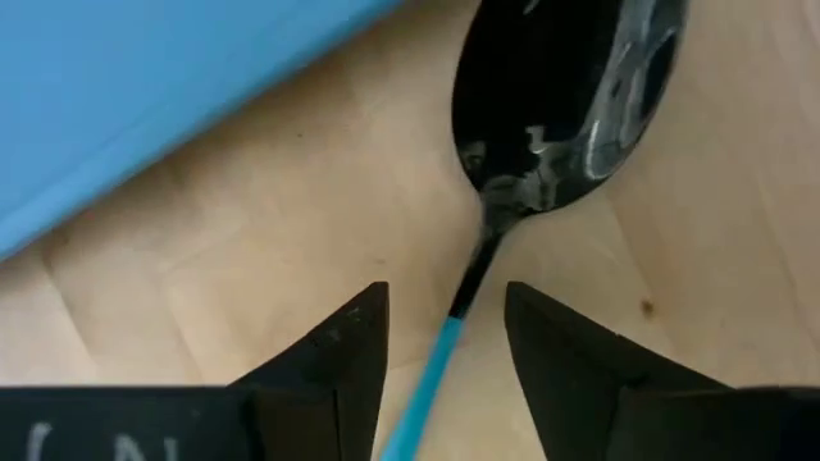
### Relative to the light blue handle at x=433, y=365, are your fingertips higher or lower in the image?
higher

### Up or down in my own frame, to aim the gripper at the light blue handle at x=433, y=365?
down

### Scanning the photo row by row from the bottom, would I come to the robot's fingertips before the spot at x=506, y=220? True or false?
true

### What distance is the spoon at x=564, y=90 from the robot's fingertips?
6 cm

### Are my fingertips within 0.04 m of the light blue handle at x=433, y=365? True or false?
true

